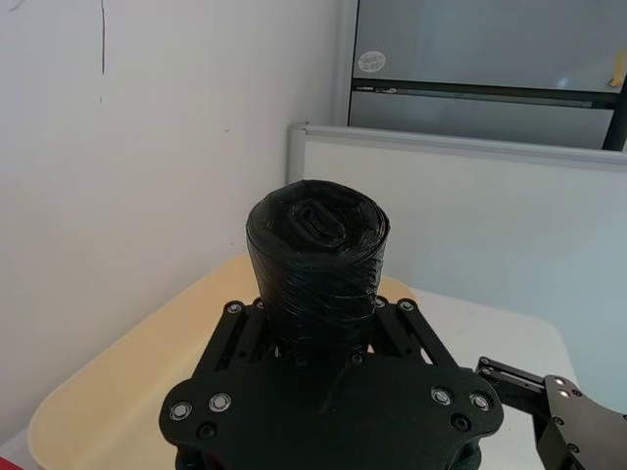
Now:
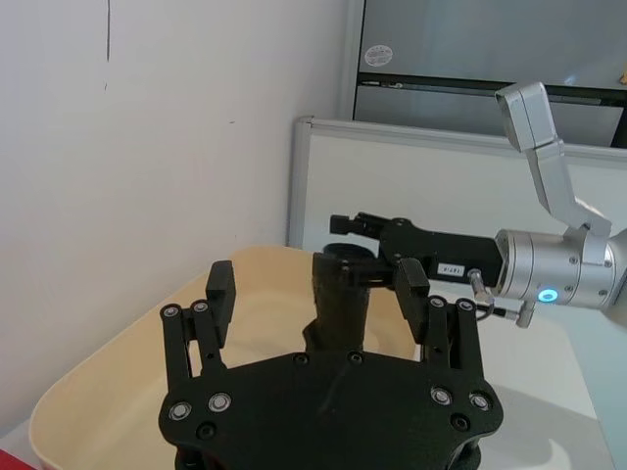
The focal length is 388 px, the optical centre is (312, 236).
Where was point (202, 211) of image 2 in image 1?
[198, 218]
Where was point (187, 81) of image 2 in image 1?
[182, 92]
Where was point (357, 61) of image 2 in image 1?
[350, 67]
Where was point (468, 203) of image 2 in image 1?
[462, 206]
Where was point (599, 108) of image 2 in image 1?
[590, 110]
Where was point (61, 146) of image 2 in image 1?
[58, 158]
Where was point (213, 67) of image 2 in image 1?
[207, 76]
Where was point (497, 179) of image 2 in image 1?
[490, 182]
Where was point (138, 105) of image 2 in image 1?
[133, 116]
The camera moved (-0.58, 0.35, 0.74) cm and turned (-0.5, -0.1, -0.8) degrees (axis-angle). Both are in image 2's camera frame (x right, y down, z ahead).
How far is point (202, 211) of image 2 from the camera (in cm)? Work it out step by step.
In image 1: (198, 218)
Lens distortion: small
With the camera's turn undone = (198, 218) rotated by (0.5, 0.1, 0.8) degrees = (199, 213)
Shift in x = 199 - 202 = -3 px, too small to triangulate
Depth by eye ≈ 56.1 cm
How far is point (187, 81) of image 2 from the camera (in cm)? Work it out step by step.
In image 1: (182, 92)
Lens distortion: small
With the camera's turn undone = (182, 92) rotated by (0.5, 0.1, 0.8) degrees = (184, 86)
Shift in y = 86 - 81 = 5 px, too small to triangulate
Depth by eye ≈ 46.9 cm
